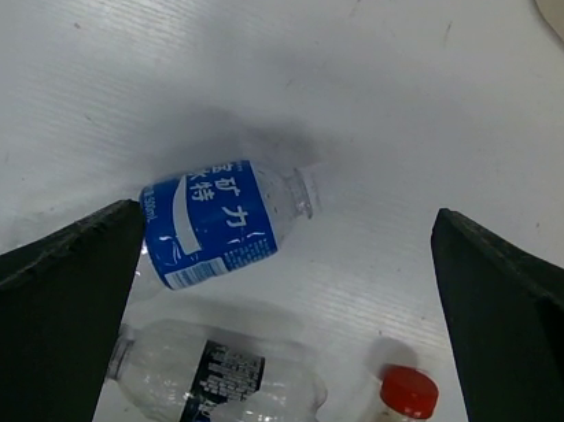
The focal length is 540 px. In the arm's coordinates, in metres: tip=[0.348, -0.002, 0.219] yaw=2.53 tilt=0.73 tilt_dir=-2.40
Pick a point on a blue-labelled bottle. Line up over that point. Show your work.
Blue-labelled bottle: pixel (217, 218)
Where the gripper would land: (238, 125)
Gap right in the picture ≈ -0.016 m
Gap up in the picture ≈ -0.044 m
Picture right, in the arm's axes = (cos(yaw), sin(yaw)) = (cos(2.53), sin(2.53)) = (-0.819, 0.574)
Picture up, in the arm's axes = (-sin(yaw), cos(yaw)) = (-0.574, -0.819)
Move = gap right × picture right + gap up × picture up = -0.016 × (-0.819, 0.574) + (-0.044) × (-0.574, -0.819) = (0.038, 0.027) m
Target = tip + move = (0.348, -0.002) + (0.038, 0.027) = (0.386, 0.025) m
Distance to move = √(0.038² + 0.027²) = 0.047 m
Lined up before the move (within 0.02 m)? 0.047 ≥ 0.02, so no
